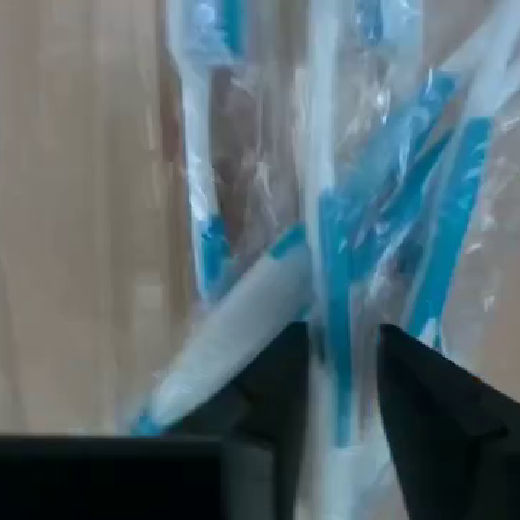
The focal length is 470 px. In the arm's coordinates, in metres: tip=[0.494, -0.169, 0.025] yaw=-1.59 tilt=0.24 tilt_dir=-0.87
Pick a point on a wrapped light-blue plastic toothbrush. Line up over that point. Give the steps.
Wrapped light-blue plastic toothbrush: at (334, 275)
Going straight down, the gripper lands at: (342, 337)
Error right in the image ≈ -0.002 m
Error up in the image ≈ 0.015 m
Image right, in the arm's axes = (cos(yaw), sin(yaw)) = (cos(-1.59), sin(-1.59)) = (-0.019, -1.000)
Image up, in the arm's axes = (-sin(yaw), cos(yaw)) = (1.000, -0.019)
Move = error right × image right + error up × image up = -0.002 × (-0.019, -1.000) + 0.015 × (1.000, -0.019) = (0.015, 0.002) m
Target = tip + move = (0.494, -0.169) + (0.015, 0.002) = (0.509, -0.167) m
Distance to move = √(0.015² + 0.002²) = 0.015 m
Lined up to begin with (within 0.02 m)? 0.015 < 0.02, so yes
